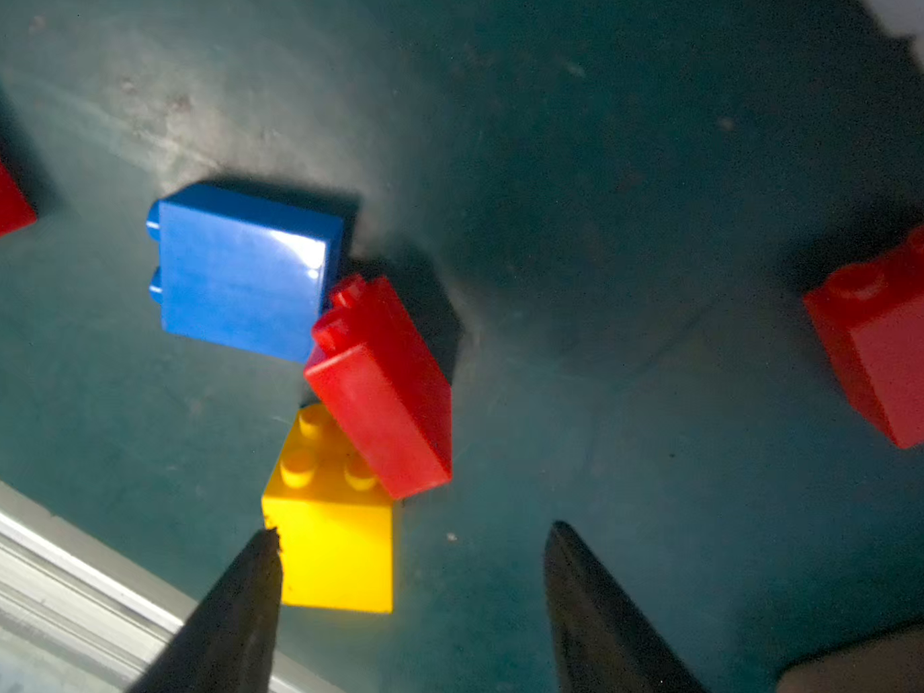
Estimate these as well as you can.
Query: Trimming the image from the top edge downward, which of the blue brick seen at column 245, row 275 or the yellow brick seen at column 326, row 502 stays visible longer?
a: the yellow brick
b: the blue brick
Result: a
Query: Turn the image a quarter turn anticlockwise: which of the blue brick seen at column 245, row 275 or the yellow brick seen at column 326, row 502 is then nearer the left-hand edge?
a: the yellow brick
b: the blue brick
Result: b
